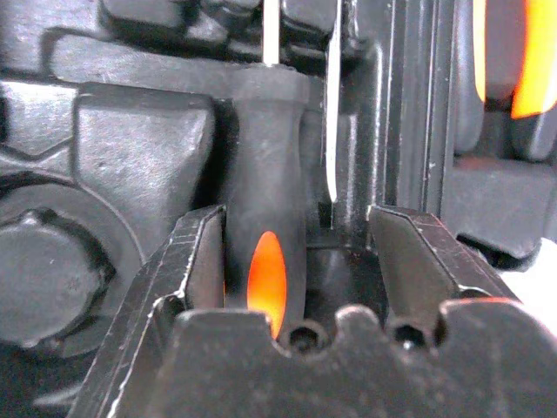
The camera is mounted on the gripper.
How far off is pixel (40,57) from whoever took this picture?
The depth is 8.7 centimeters.

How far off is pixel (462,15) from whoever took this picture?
The depth is 11.0 centimeters.

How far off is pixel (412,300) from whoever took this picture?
The depth is 7.6 centimeters.

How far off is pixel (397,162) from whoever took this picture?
The depth is 10.9 centimeters.

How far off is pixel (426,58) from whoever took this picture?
The depth is 10.8 centimeters.

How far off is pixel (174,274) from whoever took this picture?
The depth is 6.2 centimeters.

